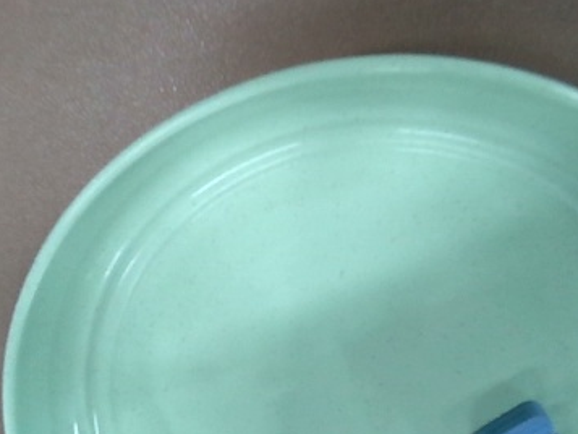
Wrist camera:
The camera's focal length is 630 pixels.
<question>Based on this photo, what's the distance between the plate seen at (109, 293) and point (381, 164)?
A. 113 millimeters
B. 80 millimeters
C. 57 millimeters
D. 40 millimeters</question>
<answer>B</answer>
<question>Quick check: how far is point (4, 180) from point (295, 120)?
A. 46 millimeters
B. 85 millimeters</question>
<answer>B</answer>
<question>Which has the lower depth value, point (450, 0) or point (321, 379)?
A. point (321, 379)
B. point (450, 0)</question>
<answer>B</answer>
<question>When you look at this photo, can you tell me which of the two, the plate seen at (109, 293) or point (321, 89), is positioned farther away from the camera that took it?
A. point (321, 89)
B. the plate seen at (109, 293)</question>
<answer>B</answer>
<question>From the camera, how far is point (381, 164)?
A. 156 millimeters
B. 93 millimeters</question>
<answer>A</answer>
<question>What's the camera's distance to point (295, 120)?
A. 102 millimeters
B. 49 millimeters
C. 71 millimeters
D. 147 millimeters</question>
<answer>D</answer>
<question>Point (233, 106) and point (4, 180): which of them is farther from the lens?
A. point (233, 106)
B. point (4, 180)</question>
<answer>B</answer>
